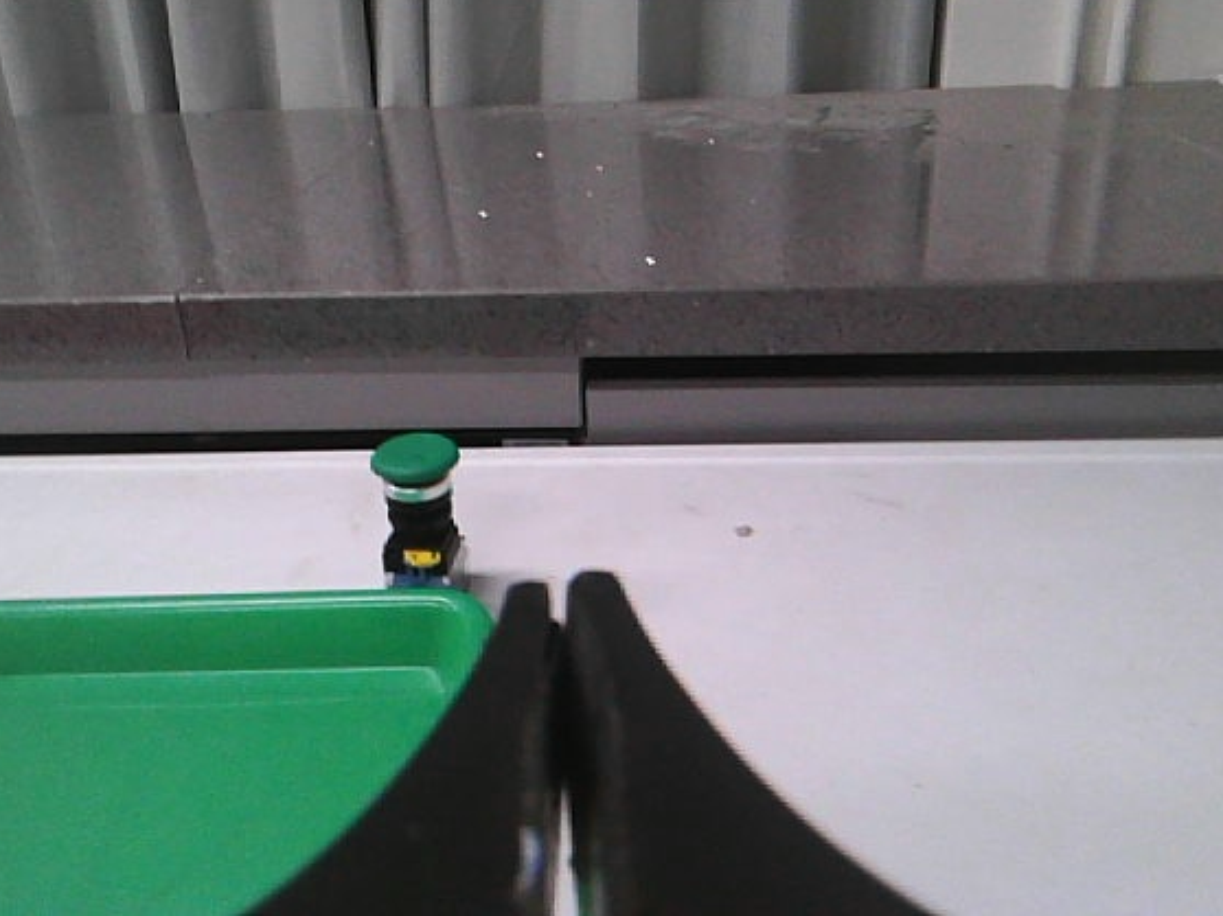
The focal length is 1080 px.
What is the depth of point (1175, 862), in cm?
35.0
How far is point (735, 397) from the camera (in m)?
0.62
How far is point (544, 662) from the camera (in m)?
0.09
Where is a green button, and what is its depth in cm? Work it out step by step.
Pixel: (421, 456)
Endpoints: (371, 459), (456, 459)
Size in pixels = 456 - 371 = 85 px
Physical size ≈ 3.6 cm
Distance = focal length · physical size / size in pixels = 1080 · 3.6 / 85 = 45.7 cm
